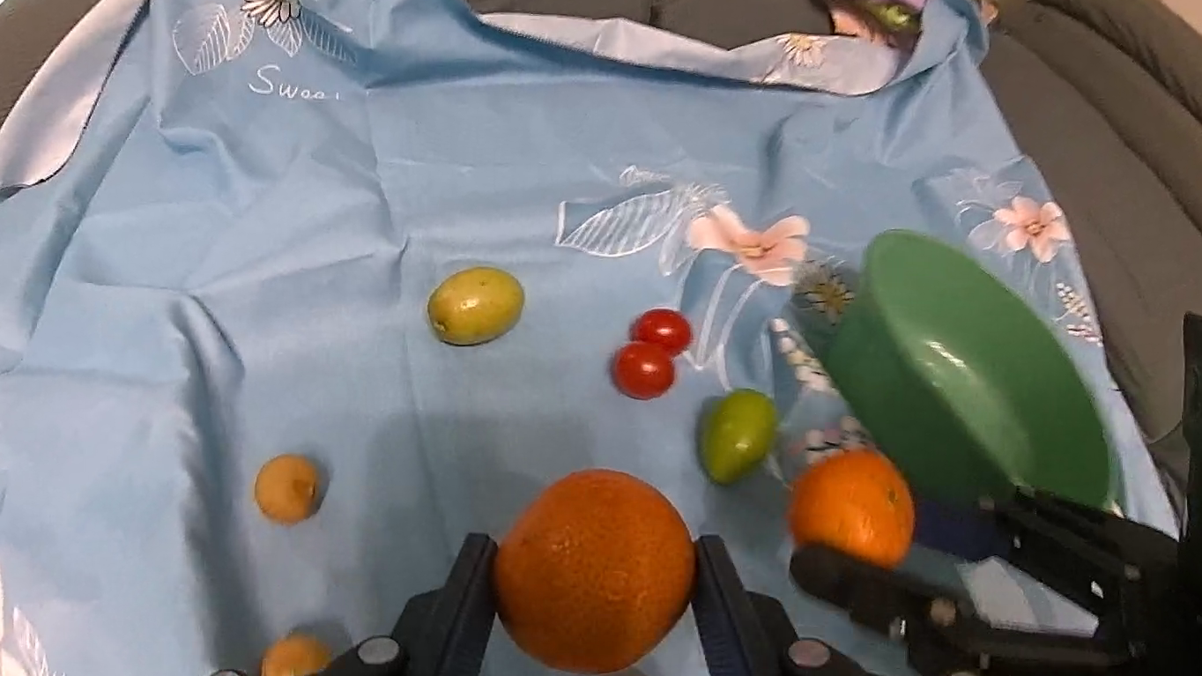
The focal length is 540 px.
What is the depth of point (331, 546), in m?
0.182
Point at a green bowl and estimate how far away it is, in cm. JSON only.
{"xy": [963, 388], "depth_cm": 32.6}
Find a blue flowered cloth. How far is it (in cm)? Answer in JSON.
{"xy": [239, 181], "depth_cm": 26.2}
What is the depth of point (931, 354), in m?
0.331
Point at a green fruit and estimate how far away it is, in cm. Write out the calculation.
Position in the image: (474, 304)
Opposite edges: (429, 321), (522, 290)
Size in the image = √((522 − 429)² + (321 − 290)²) = 98 px
True size ≈ 4.6 cm
Distance = focal length × true size / size in the image = 540 × 4.6 / 98 = 25.3 cm
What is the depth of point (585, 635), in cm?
9.8
